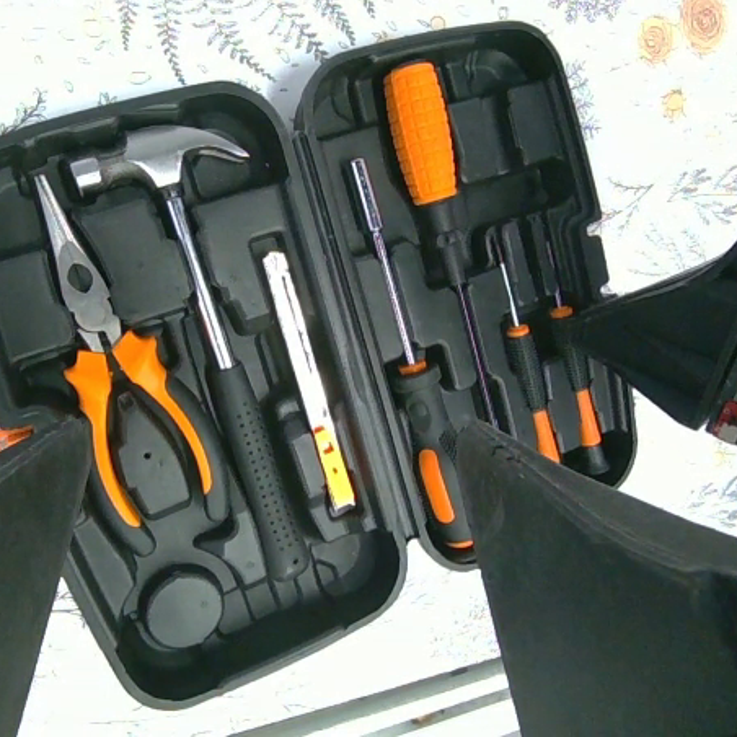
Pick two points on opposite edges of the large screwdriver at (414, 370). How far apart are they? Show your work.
True span: about 18.4 cm
Edges: (371, 182), (455, 549)
Span in the image = sqrt((455 - 371)^2 + (549 - 182)^2) = 376 px
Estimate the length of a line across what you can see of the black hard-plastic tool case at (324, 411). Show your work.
True span: about 24.9 cm
Edges: (234, 85), (380, 611)
Span in the image = sqrt((380 - 234)^2 + (611 - 85)^2) = 546 px
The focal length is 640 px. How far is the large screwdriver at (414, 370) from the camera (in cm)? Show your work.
Depth = focal length * true span / span in the image = 640 * 18.4 / 376 = 31.3 cm
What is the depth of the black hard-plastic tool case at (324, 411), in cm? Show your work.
Depth = focal length * true span / span in the image = 640 * 24.9 / 546 = 29.2 cm
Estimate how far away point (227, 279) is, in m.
0.27
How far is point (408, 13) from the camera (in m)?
0.32
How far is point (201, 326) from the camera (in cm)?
27.2
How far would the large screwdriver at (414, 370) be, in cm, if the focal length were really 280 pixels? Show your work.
Depth = focal length * true span / span in the image = 280 * 18.4 / 376 = 13.7 cm
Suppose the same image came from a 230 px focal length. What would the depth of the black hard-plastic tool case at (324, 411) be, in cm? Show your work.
Depth = focal length * true span / span in the image = 230 * 24.9 / 546 = 10.5 cm
